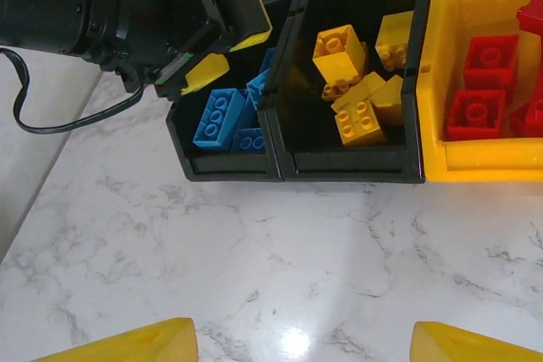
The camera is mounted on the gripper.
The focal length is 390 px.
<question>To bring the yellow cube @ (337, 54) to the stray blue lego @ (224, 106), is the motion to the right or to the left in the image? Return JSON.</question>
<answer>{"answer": "left"}</answer>
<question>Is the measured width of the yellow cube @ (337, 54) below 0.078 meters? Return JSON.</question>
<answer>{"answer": true}</answer>
